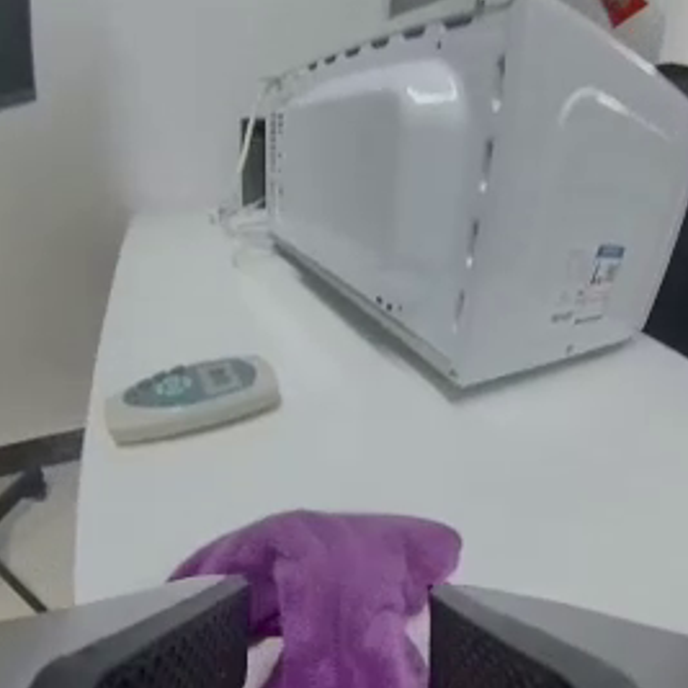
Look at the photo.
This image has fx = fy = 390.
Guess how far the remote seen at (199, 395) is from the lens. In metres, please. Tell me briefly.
The distance from the camera to the remote seen at (199, 395) is 0.237 m.
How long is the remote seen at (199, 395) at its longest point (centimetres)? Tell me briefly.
Tip to tip, the remote seen at (199, 395) measures about 11.2 cm.
